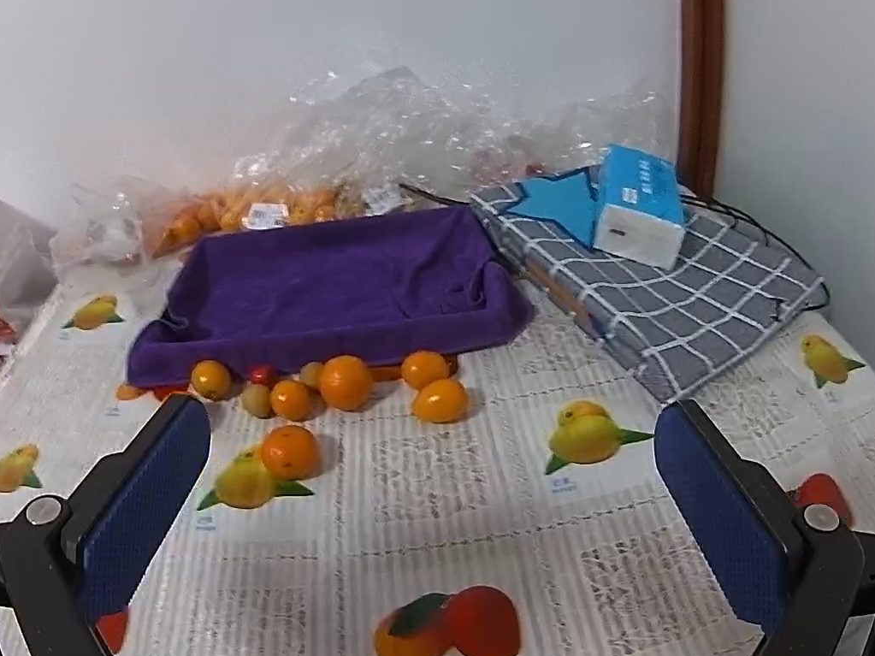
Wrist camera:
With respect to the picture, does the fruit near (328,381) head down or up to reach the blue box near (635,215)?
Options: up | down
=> up
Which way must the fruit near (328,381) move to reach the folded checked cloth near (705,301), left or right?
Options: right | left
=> right
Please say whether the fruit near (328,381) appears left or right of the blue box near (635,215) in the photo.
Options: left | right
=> left
